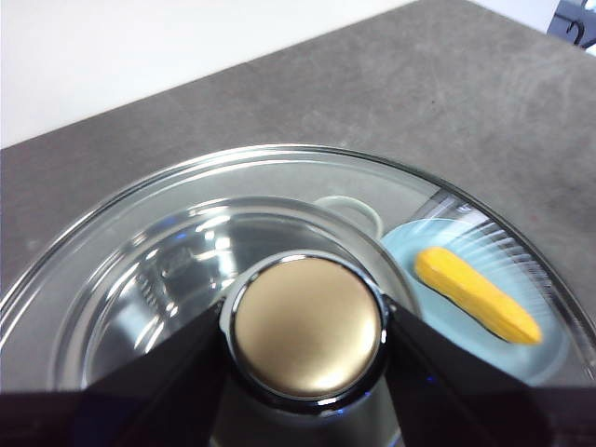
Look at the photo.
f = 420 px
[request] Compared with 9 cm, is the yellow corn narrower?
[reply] Yes.
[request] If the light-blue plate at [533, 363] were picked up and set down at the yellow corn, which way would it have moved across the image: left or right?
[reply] Left.
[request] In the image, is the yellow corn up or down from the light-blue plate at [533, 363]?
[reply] Up.
